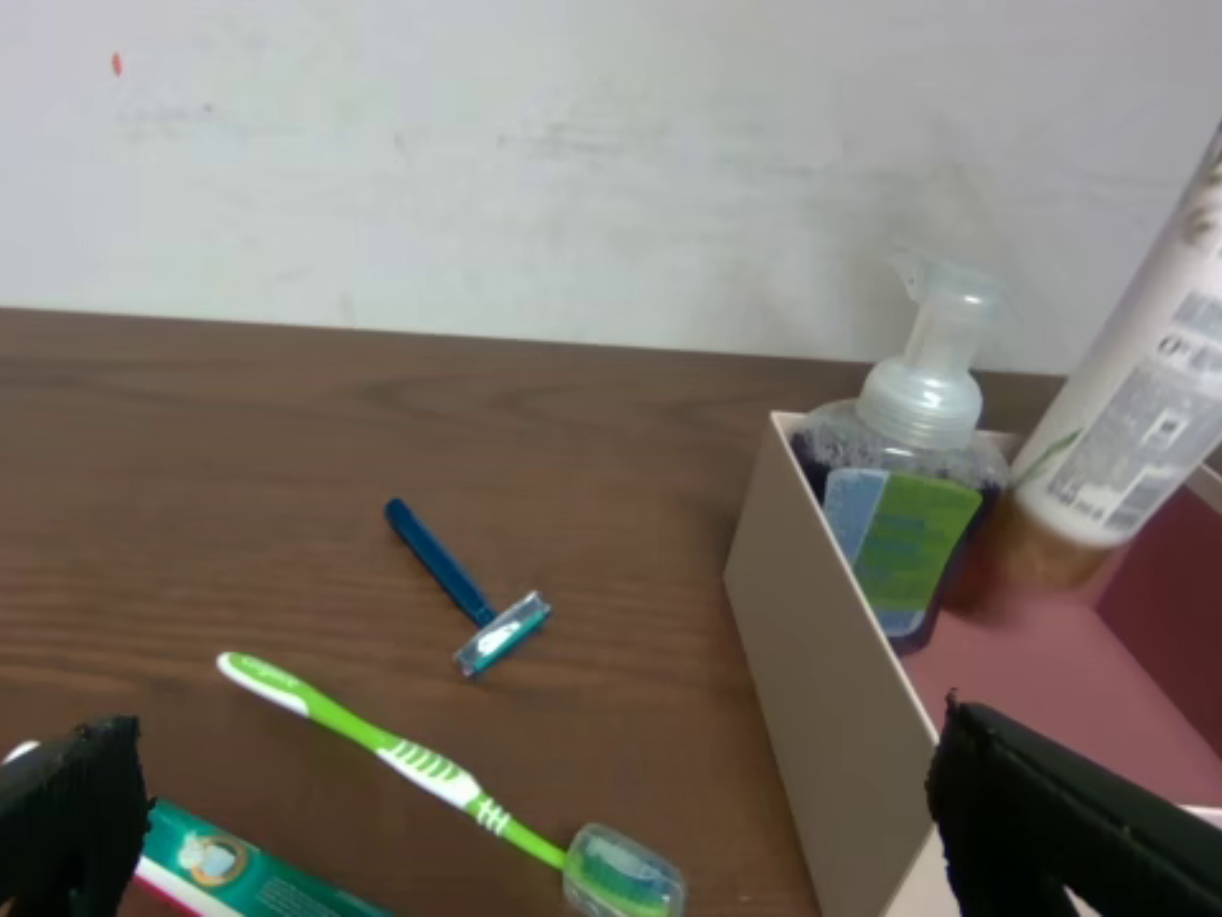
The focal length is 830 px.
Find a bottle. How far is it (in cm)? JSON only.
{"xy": [910, 480], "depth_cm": 30.5}
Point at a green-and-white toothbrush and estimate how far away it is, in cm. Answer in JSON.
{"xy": [622, 880], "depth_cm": 24.0}
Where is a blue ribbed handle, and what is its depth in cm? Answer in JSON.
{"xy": [446, 571], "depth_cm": 36.9}
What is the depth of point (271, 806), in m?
0.270
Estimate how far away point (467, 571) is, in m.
0.383
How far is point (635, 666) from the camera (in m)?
0.343
